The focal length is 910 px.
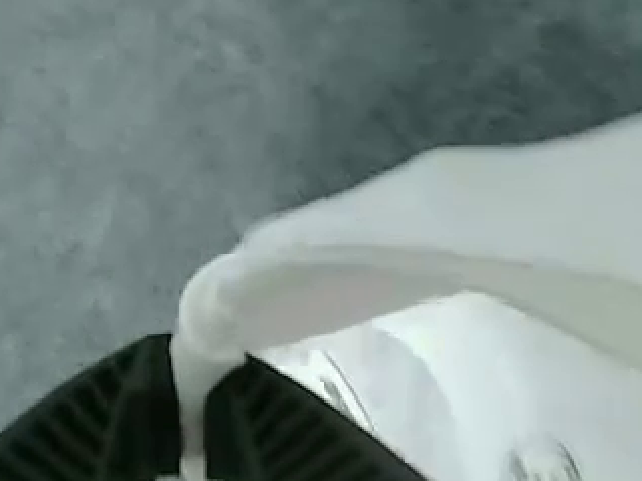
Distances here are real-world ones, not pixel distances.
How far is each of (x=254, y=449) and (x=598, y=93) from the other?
0.685ft

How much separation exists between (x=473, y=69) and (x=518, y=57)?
0.014 metres

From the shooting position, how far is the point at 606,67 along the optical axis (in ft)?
0.929

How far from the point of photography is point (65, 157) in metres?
0.336

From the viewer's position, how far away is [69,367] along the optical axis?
0.322 metres

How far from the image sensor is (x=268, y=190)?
0.310 metres

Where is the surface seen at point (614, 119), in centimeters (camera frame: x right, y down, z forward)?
(8.7, -3.6, 28.0)

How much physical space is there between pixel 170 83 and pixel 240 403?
0.229 metres

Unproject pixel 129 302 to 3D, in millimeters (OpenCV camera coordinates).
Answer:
(-68, 22, 319)

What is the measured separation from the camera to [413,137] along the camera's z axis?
0.974ft

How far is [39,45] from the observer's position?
0.349 metres

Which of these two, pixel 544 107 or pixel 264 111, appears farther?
pixel 264 111

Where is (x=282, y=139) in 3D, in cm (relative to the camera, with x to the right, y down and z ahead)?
(-1.3, -3.5, 31.1)

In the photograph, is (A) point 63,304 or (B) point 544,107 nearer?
(B) point 544,107

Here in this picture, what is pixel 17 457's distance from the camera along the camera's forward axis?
0.331 feet

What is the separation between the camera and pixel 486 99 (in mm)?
293

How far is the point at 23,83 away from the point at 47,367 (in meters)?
0.112

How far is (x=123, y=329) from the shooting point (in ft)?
1.043

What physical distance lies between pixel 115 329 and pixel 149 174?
57mm

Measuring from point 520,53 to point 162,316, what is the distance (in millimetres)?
148
